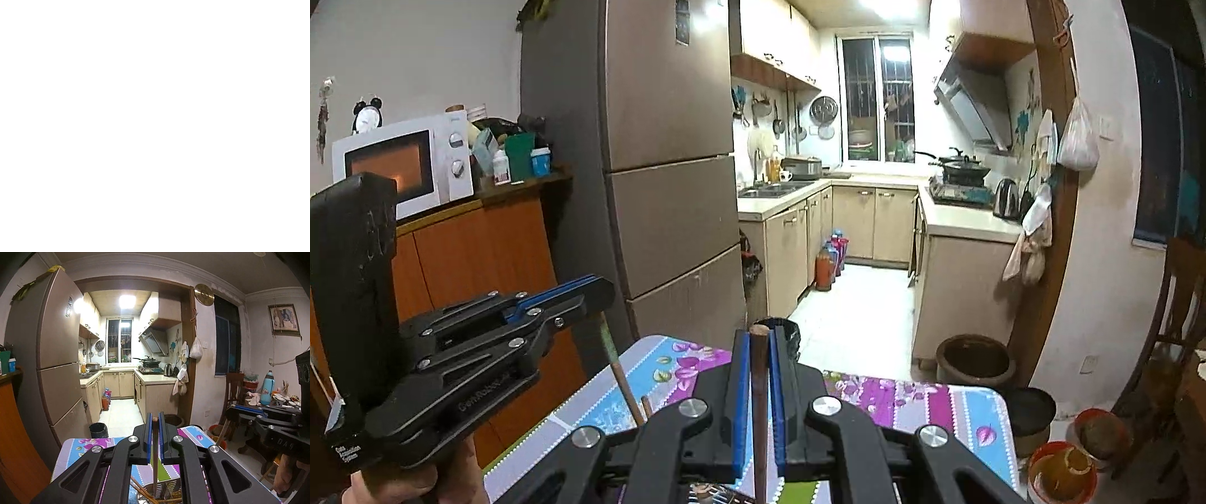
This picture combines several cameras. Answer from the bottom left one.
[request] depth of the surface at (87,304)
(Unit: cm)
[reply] around 151 centimetres
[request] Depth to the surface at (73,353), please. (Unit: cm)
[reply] around 83 centimetres
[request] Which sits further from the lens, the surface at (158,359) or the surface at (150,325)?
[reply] the surface at (158,359)
